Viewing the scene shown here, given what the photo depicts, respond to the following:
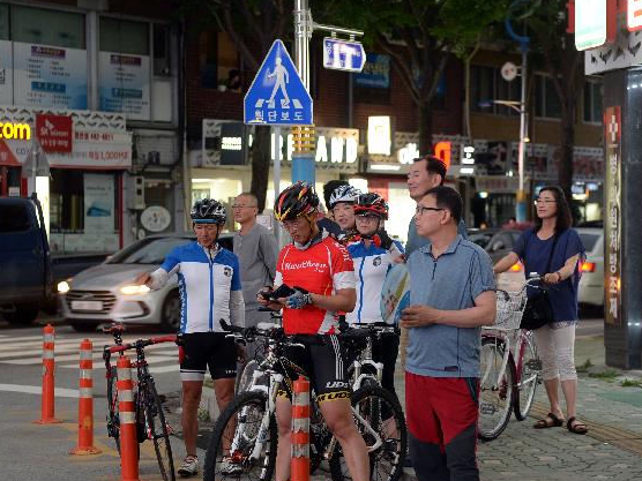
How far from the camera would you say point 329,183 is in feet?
35.5

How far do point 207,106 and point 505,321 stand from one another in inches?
1078

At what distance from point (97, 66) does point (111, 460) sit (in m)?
25.3

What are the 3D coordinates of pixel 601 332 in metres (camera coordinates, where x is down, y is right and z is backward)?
(1.38, 4.17, -20.85)

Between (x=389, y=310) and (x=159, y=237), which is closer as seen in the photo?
(x=389, y=310)

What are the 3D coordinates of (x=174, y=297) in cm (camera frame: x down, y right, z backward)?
(85, -219, -2103)

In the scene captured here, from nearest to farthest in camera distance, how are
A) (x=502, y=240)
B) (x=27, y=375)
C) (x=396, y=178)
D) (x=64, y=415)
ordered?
(x=64, y=415) → (x=27, y=375) → (x=502, y=240) → (x=396, y=178)

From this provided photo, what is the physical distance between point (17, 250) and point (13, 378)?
23.8 feet

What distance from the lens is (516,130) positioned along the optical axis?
48.9 meters

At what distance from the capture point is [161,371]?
16423mm

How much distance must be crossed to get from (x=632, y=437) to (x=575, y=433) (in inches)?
18.5

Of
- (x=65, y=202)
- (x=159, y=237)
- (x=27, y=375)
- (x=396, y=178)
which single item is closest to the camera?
(x=27, y=375)

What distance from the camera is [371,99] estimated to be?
43478mm

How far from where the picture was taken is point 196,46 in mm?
37012

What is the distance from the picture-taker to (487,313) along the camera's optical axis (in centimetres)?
682

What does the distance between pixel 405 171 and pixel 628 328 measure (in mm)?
29493

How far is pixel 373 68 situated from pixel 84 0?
39.1ft

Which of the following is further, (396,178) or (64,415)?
(396,178)

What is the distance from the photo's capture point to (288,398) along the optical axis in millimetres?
8240

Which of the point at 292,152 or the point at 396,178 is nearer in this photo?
the point at 292,152

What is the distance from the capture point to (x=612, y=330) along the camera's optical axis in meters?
14.5

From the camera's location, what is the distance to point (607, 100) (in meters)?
14.8

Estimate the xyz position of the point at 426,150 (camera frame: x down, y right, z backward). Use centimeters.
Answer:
(-250, 293, -3892)
